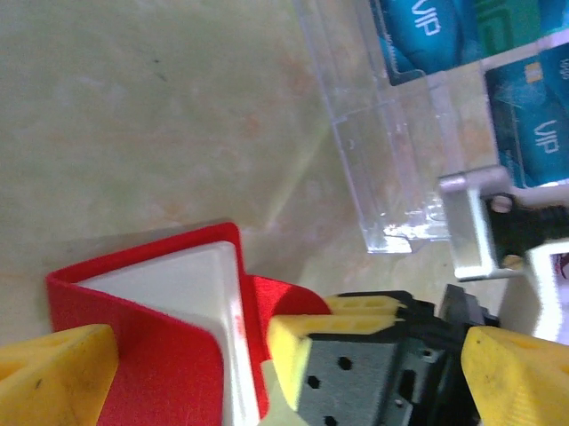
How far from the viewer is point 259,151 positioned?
19.0 centimetres

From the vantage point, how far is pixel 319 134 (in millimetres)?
221

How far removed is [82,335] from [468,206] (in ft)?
0.397

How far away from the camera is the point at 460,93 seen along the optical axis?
0.223 meters

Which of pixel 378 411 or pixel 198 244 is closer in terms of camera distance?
pixel 378 411

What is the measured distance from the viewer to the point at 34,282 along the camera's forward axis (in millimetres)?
124

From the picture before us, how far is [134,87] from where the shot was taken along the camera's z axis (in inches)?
5.80

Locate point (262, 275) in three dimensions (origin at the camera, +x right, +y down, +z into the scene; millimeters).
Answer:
(-12, 34, 190)

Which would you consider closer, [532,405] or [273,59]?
[532,405]

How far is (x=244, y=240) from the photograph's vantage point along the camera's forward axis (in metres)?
0.183

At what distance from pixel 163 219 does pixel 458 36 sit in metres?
0.197

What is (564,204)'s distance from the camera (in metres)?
0.107

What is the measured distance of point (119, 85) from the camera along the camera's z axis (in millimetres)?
143

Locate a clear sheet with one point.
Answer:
(381, 169)

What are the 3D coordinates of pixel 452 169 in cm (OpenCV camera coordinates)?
(11.9, -3.0, 24.6)

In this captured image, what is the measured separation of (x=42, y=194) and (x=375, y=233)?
20.3 centimetres

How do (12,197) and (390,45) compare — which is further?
(390,45)

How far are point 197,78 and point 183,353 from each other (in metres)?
0.125
